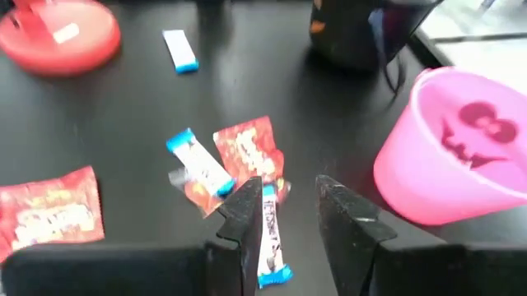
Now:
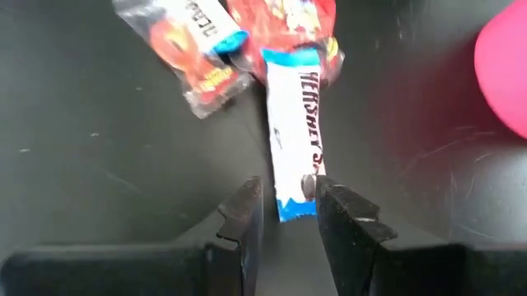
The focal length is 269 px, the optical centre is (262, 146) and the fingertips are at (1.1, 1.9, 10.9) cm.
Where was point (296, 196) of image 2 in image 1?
[264, 270]
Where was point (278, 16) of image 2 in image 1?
[251, 169]
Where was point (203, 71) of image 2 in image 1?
[212, 205]
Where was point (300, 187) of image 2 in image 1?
[266, 264]
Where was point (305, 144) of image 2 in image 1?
[267, 239]
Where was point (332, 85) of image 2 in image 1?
[283, 205]
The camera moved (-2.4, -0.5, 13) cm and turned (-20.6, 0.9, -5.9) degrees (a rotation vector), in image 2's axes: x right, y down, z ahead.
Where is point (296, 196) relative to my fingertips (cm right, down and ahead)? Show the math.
Match in image 1: (264, 270)
Lens distortion: small
With the camera's turn undone = (264, 270) rotated by (20.6, -0.9, 5.9) degrees = (253, 165)
Shift in x = 253 − 296 = -43 px
Pixels from centre = 253 − 262 = -9 px
Depth = (focal length × move right − pixels from centre × move ahead) / shift = (269 × (-2.4) − (-9) × 13) / (-43) = (-645.6 − (-117)) / (-43) = -528.6 / (-43) = 12.3 cm
Right of the camera = (x − centre x) × depth / focal length = (296 − 262) × 12.3 / 269 = 1.6 cm
Down from the camera = (y − centre y) × depth / focal length = (196 − 146) × 12.3 / 269 = 2.3 cm
From the fingertips = (right, down, depth) − fingertips = (1.6, 2.3, 12.3) − (1.1, 1.9, 10.9) = (0.5, 0.4, 1.4) cm
Is that point where the fingertips would close? maybe
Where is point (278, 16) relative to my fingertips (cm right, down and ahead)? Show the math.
Match in image 1: (251, 169)
Lens distortion: small
With the camera's turn undone = (251, 169) rotated by (20.6, -0.9, 5.9) degrees = (249, 69)
Shift in y = 69 − 16 = 53 px
Pixels from centre = 69 − 146 = -77 px
Depth = (focal length × move down − pixels from centre × move ahead) / shift = (269 × (-0.5) − (-77) × 13) / 53 = (-134.5 − (-1001)) / 53 = 866.5 / 53 = 16.3 cm
Right of the camera = (x − centre x) × depth / focal length = (278 − 262) × 16.3 / 269 = 1.0 cm
Down from the camera = (y − centre y) × depth / focal length = (16 − 146) × 16.3 / 269 = -7.9 cm
From the fingertips = (right, down, depth) − fingertips = (1.0, -7.9, 16.3) − (1.1, 1.9, 10.9) = (-0.1, -9.8, 5.4) cm
Is that point where the fingertips would close? no
